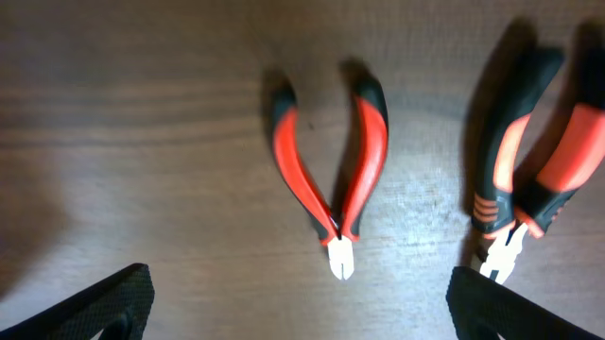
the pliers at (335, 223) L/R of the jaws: Right.
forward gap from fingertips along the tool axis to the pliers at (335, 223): 6.0 cm.
